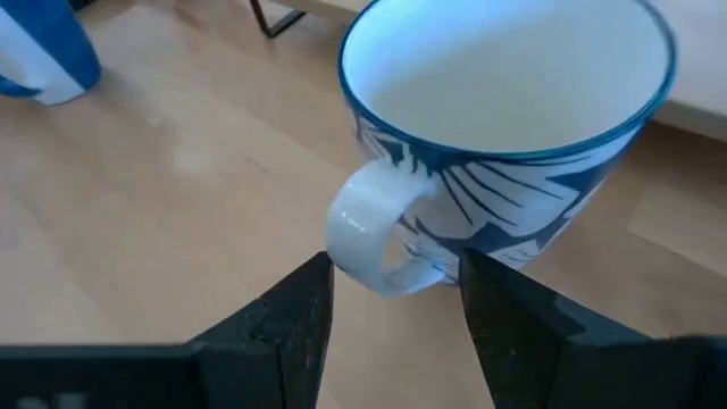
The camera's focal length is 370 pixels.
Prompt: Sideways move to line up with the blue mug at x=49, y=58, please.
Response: Left by 24.0 centimetres.

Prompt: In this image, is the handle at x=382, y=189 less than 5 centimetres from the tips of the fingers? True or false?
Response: True.

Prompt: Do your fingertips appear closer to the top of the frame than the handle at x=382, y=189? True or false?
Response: False.

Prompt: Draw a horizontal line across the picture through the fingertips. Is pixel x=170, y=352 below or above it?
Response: Below.

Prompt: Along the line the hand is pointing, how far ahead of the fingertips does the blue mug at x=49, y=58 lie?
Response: Approximately 19.1 centimetres.

